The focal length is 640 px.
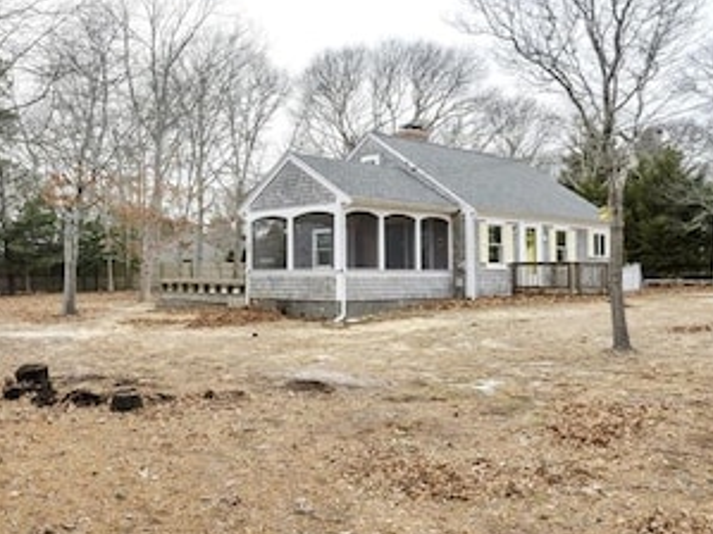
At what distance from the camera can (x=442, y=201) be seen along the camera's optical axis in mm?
19522

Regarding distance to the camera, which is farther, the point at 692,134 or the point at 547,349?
the point at 692,134

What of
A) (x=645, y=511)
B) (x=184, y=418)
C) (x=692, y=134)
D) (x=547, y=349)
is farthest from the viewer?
(x=692, y=134)

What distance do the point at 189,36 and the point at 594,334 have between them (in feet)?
54.3

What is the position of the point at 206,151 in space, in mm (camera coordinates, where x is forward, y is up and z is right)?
(28508, 5253, -6920)

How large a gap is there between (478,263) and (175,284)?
898 centimetres

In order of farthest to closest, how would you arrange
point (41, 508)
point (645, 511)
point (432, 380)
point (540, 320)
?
point (540, 320)
point (432, 380)
point (645, 511)
point (41, 508)

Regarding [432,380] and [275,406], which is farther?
[432,380]

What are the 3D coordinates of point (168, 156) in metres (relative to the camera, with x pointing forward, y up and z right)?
(25.55, 4.59, -7.82)

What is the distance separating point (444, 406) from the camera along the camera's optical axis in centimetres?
645

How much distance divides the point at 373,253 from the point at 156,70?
11.0m

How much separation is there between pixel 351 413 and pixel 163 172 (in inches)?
775

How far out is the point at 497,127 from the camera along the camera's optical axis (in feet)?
117

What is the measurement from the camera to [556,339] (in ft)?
37.9

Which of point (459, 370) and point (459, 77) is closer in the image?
point (459, 370)

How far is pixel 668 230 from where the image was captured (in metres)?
30.3

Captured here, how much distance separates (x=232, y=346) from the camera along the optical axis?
34.4 ft

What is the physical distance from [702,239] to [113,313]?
24.7m

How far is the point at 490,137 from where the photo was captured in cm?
3573

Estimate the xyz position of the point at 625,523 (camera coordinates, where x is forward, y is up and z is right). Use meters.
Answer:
(3.82, -1.39, 1.39)

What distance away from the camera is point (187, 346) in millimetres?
10349

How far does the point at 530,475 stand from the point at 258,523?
1.97 m

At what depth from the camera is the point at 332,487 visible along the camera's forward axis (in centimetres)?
408
